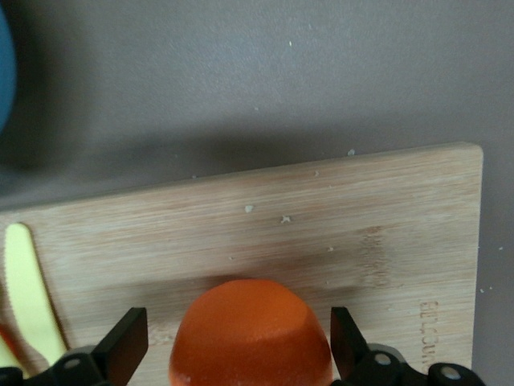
1. Measuring sideways from the rectangular wooden cutting board seen at (372, 235), which edge of the frame, right or left, could a ruler reach in the shortest distance?
Right.
2. Turning the camera which way, left or right, would fail to move the rectangular wooden cutting board seen at (372, 235) toward the centre of the frame?
Left.
